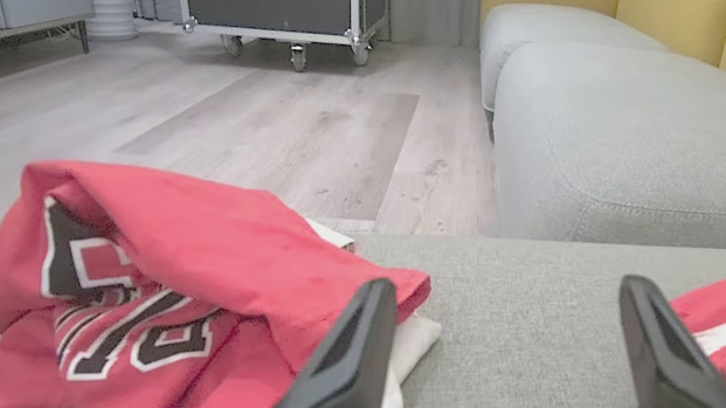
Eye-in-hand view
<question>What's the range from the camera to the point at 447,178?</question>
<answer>about 1.52 metres</answer>
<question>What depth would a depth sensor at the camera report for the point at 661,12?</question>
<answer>about 1.86 metres</answer>
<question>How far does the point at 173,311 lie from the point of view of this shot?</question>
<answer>about 0.23 metres</answer>
